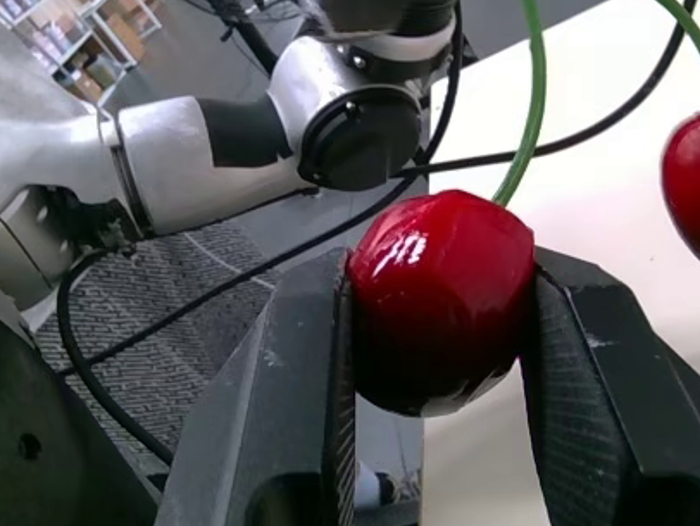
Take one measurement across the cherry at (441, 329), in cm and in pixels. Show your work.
True size ≈ 2.9 cm
Endpoints: (441, 194), (441, 413)
Size in the image = 413 - 194 = 219 px
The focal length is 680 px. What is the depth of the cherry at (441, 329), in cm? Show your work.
Distance from the camera = focal length · true size / size in the image = 680 · 2.9 / 219 = 9.0 cm
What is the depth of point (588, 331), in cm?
7.0
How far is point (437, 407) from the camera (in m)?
0.089
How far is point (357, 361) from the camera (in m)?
0.085
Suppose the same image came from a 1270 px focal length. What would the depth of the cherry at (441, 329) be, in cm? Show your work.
Distance from the camera = focal length · true size / size in the image = 1270 · 2.9 / 219 = 16.8 cm
